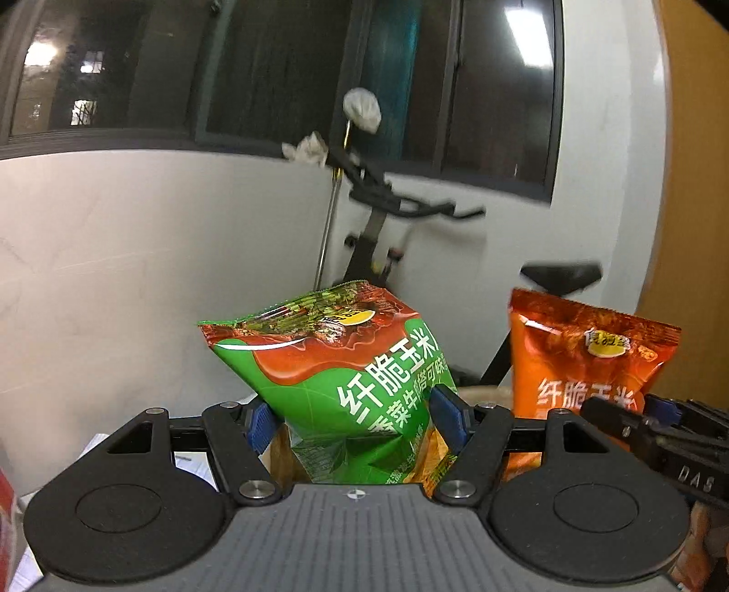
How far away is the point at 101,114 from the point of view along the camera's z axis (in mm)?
686

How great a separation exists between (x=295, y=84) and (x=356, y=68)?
0.352 meters

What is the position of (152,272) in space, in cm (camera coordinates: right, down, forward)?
(-63.0, -11.4, 88.8)

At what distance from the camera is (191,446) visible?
8.7 cm

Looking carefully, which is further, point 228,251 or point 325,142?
point 325,142

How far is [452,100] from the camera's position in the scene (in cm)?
120.3

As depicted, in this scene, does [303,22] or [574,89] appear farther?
[303,22]

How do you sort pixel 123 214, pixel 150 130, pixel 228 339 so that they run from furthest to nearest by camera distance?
pixel 150 130 > pixel 123 214 > pixel 228 339

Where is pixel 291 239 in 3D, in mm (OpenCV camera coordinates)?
(-278, -285, 1342)

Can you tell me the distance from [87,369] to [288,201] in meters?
0.949

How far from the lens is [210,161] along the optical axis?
3.096ft

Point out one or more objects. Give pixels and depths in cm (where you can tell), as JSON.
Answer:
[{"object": "wooden panel", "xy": [693, 182]}, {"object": "orange bag", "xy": [588, 364], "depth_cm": 15.8}]

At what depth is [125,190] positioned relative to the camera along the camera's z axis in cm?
73.7

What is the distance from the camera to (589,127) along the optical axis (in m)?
0.835

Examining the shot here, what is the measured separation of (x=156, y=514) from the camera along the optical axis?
4.6 centimetres

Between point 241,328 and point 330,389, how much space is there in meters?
0.038

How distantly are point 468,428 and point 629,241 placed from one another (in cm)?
109.9

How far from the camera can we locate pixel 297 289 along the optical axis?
1.441 m
